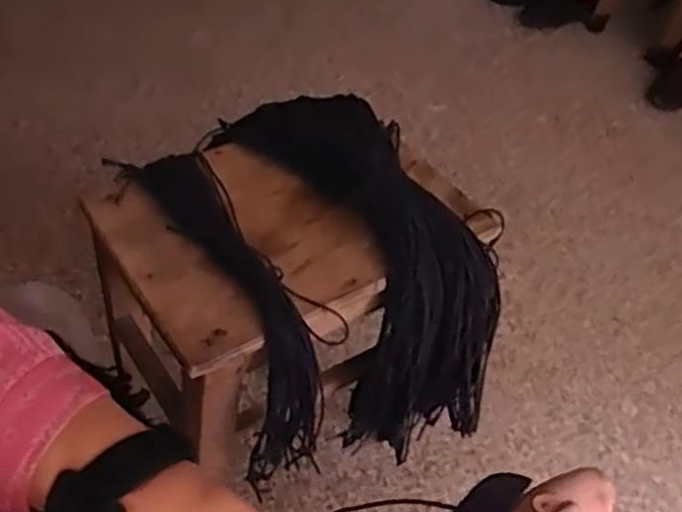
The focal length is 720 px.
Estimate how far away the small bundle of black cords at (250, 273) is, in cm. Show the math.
Opposite edges: (170, 154), (305, 461)
Real span ≈ 29.1 cm
Span in the image = √((305 − 170)² + (461 − 154)²) = 335 px
Distance from the camera = focal length × real span / span in the image = 720 × 29.1 / 335 = 62.5 cm
